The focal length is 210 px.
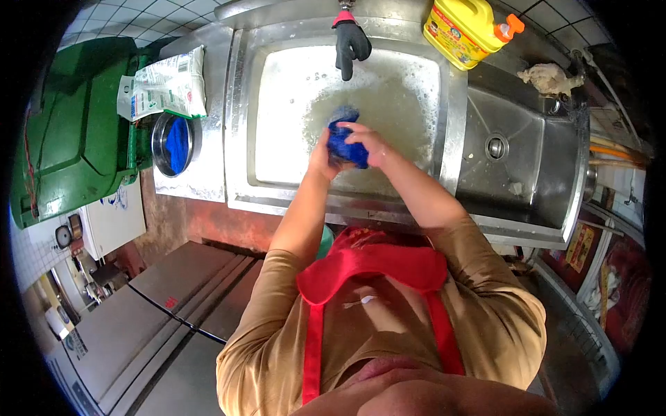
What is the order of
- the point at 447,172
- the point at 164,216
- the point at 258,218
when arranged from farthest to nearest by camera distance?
the point at 164,216
the point at 258,218
the point at 447,172

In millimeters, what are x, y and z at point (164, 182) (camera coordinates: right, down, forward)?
(-633, -111, 597)

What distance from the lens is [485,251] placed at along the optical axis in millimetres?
242

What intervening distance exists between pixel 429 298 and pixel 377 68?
21.64 inches

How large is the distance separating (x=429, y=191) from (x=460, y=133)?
7.82 inches

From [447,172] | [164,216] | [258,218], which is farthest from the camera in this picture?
[164,216]

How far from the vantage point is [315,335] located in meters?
0.20

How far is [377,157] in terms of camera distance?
43.3cm

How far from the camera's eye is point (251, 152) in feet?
1.81

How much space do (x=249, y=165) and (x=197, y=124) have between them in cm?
21.7

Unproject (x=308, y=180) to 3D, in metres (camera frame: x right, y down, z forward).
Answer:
(-0.055, -0.064, 0.435)

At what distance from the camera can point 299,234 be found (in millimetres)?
367

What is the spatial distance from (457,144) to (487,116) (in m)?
0.33

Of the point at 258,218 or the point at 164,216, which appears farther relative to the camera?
the point at 164,216

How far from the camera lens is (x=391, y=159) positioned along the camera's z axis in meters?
0.40

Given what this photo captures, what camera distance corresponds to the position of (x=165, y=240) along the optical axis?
1536 mm

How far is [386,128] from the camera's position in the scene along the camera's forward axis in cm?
54.9

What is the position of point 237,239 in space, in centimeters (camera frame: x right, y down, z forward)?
(-71.9, 19.9, 145.3)

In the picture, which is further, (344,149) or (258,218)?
(258,218)

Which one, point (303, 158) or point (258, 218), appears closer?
point (303, 158)

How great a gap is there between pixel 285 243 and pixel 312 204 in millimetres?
93

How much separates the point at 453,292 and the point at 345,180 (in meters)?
0.43

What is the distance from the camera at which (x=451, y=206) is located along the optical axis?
33.0 cm
